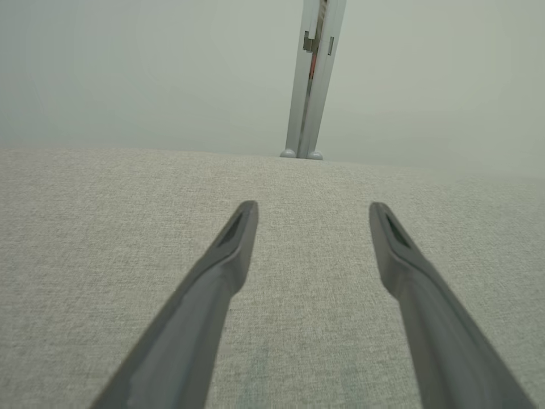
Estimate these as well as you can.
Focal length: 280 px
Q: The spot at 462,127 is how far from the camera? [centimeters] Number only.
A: 68.6
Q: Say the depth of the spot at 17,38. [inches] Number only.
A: 20.1
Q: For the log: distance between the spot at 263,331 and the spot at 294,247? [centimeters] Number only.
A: 7.2
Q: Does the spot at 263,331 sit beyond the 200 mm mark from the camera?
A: No.
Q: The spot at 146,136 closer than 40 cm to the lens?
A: No.
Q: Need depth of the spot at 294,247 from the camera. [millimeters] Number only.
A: 219
